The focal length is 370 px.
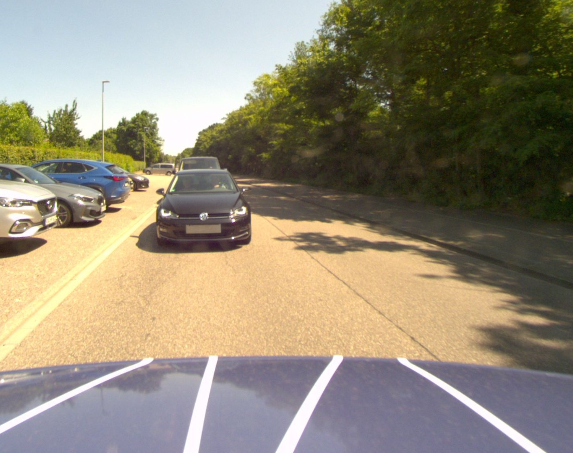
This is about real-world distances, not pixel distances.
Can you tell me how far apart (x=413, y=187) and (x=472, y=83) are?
299 inches

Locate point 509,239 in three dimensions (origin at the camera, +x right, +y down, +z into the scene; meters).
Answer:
(4.85, 0.18, 9.63)

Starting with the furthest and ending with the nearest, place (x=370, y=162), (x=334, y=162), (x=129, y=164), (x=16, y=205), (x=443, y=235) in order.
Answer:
1. (x=129, y=164)
2. (x=334, y=162)
3. (x=370, y=162)
4. (x=443, y=235)
5. (x=16, y=205)

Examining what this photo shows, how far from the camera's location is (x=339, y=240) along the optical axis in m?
8.74

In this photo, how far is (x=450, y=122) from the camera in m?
14.6

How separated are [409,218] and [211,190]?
655cm

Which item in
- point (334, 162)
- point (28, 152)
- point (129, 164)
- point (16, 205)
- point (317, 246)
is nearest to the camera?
point (16, 205)

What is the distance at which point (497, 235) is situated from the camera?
1000cm

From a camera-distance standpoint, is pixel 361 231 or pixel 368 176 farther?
pixel 368 176

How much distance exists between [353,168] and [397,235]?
61.7ft

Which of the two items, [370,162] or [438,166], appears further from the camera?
[370,162]

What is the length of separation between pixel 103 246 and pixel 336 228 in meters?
6.09

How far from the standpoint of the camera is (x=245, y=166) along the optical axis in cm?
6725

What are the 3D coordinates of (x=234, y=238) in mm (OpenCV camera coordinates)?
(-934, 193, 6281)

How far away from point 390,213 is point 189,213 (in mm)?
9204

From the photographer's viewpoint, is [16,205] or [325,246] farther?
[325,246]

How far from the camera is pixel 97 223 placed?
827cm

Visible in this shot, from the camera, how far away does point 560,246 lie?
8.96 metres

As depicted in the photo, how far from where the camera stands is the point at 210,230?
614cm

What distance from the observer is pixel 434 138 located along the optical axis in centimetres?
1519

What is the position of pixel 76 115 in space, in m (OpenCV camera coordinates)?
(-18.10, -9.36, 27.98)

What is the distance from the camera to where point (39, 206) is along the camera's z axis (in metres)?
5.42

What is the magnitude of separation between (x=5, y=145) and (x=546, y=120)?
804 inches
